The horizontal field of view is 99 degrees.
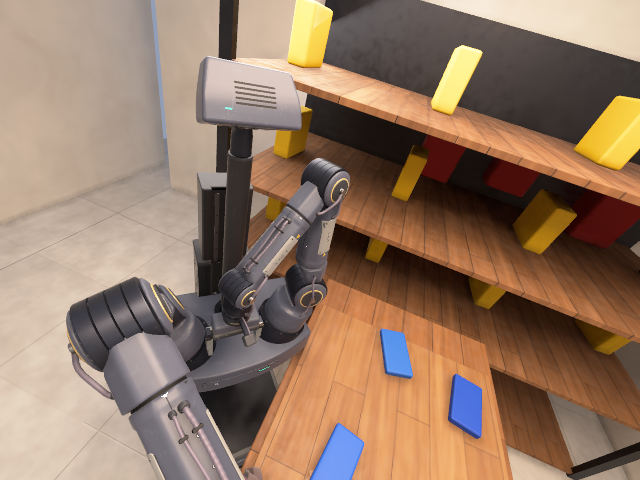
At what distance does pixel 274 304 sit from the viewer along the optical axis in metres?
0.835

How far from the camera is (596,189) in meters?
0.824

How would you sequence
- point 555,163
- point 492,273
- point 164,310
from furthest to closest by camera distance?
1. point 492,273
2. point 555,163
3. point 164,310

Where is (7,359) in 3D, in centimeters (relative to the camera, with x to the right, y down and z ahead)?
(-151.4, 57.9, 133.7)

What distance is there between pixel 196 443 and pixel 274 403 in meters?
0.588

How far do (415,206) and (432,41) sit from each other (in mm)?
943

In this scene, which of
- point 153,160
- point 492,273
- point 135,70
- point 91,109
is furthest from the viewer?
point 153,160

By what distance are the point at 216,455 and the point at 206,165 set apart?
2583 mm

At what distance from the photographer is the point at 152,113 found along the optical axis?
275.4cm

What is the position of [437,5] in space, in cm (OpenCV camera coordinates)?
(61.9, -123.6, 145.4)

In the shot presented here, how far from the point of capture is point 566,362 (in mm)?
1426

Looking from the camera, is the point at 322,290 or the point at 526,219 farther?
the point at 526,219

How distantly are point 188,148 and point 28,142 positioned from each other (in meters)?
1.026

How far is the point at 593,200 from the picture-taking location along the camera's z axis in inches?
60.94

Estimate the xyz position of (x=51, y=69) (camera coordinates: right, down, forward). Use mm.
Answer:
(-1826, -1159, 1876)

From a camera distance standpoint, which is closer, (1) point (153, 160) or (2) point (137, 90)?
(2) point (137, 90)

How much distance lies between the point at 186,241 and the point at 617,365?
9.492 feet

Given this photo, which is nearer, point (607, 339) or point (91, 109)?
point (607, 339)

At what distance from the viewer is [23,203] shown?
2020 mm

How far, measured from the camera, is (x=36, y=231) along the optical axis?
1.972 meters

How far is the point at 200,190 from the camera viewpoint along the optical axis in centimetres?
71.6

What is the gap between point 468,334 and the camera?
4.634 ft

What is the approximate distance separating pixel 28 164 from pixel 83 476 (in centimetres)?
204.8
